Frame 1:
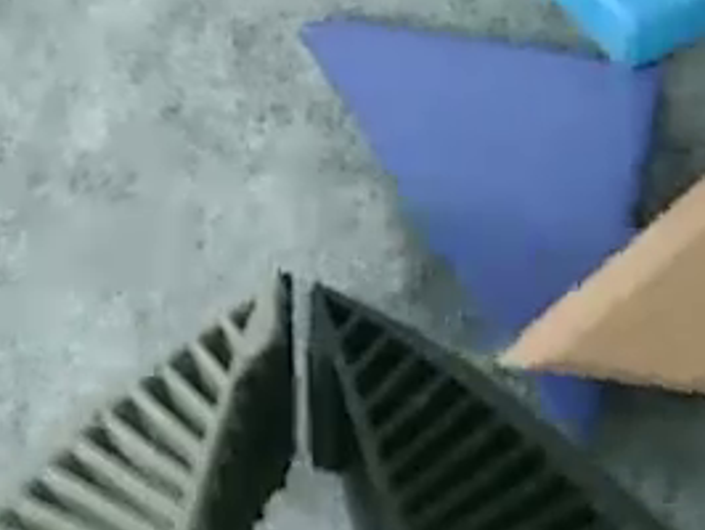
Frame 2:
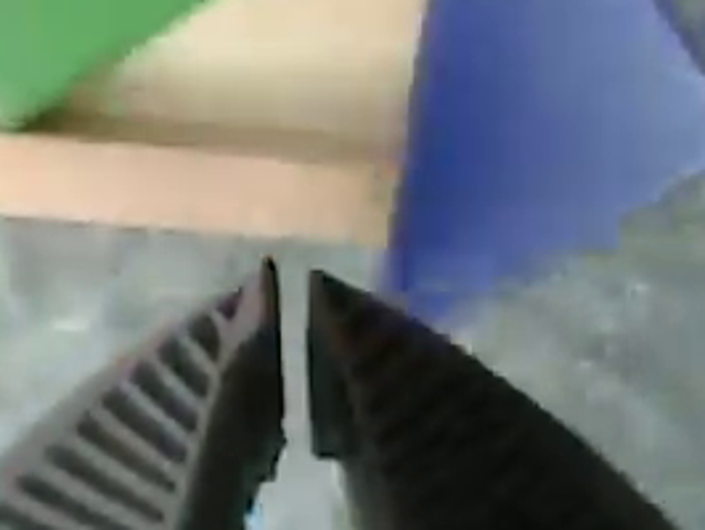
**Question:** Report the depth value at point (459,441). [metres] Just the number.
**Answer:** 0.101

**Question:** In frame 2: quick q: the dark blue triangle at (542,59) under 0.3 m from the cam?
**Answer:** Yes

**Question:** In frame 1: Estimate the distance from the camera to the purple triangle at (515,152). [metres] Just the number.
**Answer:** 0.137

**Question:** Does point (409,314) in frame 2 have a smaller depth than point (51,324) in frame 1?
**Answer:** Yes

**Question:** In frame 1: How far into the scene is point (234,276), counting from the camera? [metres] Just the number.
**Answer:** 0.146

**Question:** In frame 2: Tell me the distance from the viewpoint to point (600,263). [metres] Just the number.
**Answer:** 0.140

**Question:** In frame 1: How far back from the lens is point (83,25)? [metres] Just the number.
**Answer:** 0.150

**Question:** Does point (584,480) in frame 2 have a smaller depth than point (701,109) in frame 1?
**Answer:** Yes

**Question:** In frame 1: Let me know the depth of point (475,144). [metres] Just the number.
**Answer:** 0.138

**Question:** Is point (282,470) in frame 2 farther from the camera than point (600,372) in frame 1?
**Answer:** Yes

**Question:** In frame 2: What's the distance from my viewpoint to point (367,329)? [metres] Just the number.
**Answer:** 0.115

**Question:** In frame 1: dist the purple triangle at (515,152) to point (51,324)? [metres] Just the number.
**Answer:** 0.060

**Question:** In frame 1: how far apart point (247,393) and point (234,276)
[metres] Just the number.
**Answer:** 0.037

